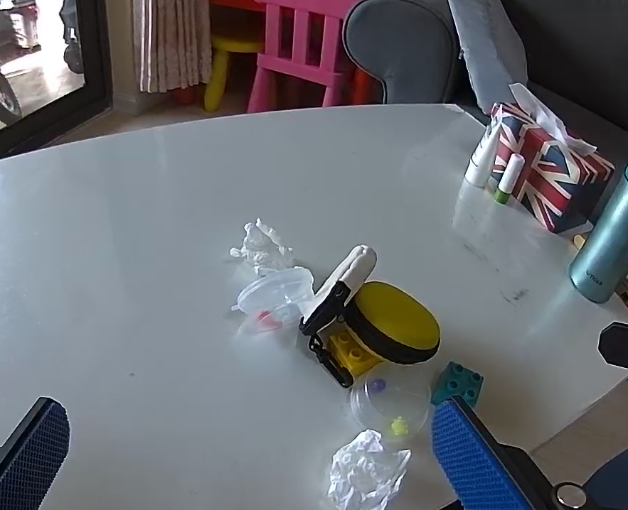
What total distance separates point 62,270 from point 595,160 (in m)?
0.627

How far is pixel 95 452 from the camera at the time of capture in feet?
0.796

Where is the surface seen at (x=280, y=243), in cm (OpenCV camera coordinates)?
(-2.9, -1.0, 38.0)

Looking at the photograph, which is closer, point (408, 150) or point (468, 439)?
point (468, 439)

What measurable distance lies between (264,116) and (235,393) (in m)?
0.427

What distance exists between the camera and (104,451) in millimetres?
244

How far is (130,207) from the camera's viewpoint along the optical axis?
423 mm

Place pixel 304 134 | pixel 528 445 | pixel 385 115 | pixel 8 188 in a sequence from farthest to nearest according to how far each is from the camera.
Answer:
pixel 385 115 > pixel 304 134 > pixel 8 188 > pixel 528 445

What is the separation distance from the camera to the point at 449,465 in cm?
10.0

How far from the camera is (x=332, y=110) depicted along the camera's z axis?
0.645m

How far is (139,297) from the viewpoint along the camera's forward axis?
1.120 feet

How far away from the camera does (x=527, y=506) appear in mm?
68

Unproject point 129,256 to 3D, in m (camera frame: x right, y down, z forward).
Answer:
(-0.167, 0.000, 0.373)

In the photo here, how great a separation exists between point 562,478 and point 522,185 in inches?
24.67

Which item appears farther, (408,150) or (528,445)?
(408,150)

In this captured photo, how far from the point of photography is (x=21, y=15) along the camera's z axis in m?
1.719

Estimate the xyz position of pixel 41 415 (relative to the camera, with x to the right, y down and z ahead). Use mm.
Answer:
(-65, 39, 86)

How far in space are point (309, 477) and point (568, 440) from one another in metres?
0.817

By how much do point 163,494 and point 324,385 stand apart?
0.139 m

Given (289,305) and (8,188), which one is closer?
(289,305)

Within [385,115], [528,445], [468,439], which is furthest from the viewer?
[385,115]

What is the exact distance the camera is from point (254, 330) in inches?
13.29

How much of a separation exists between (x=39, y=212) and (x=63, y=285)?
123 millimetres
